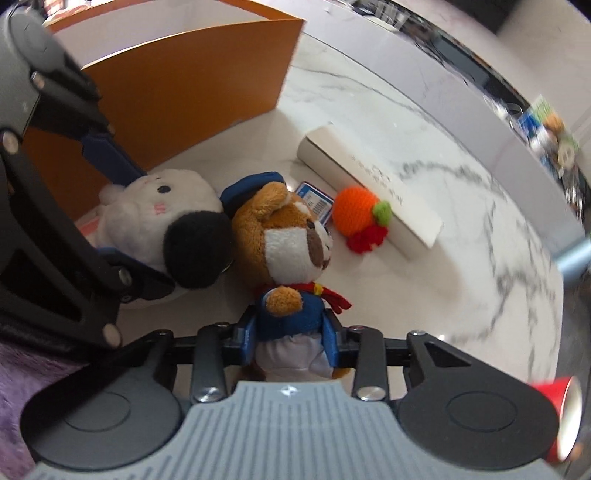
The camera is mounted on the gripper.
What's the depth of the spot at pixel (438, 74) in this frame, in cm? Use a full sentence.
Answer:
Relative to the camera, the spot at pixel (438, 74) sits at a depth of 113.1 centimeters.
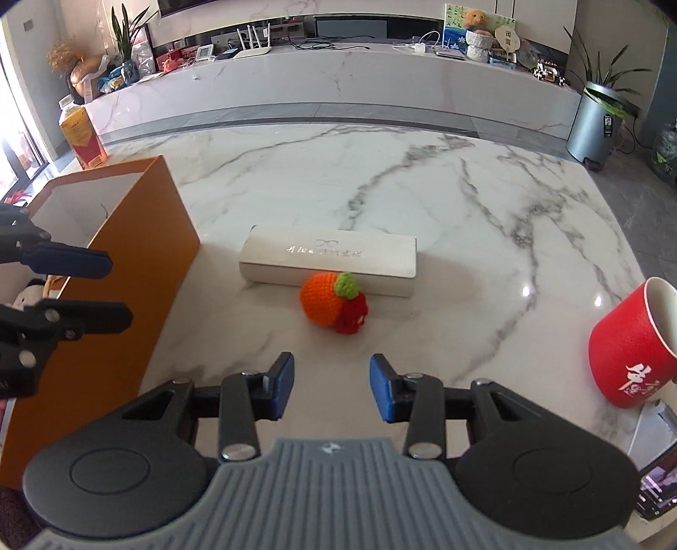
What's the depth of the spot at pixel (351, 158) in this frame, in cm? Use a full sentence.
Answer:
Relative to the camera, the spot at pixel (351, 158) sits at a depth of 40.7 centimeters.
